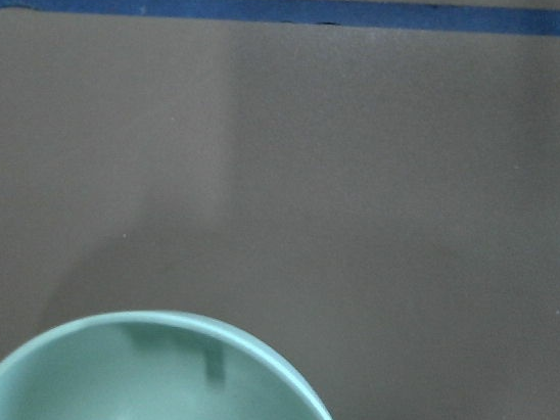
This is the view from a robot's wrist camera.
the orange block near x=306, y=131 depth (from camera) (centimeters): not found
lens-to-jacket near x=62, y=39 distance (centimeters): no jacket in view
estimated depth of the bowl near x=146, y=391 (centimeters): 17.9
